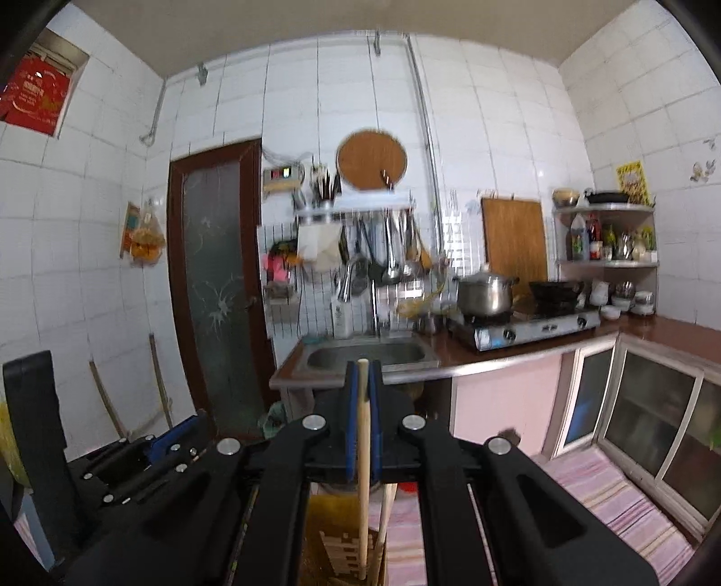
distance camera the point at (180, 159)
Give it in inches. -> It's roughly 52.1 inches from the lens.
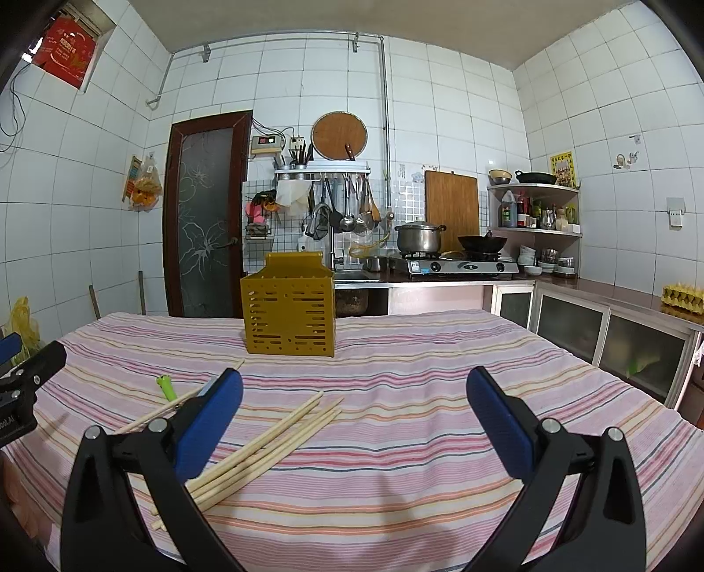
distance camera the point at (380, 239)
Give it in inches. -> It's roughly 68.0 inches from the lens.
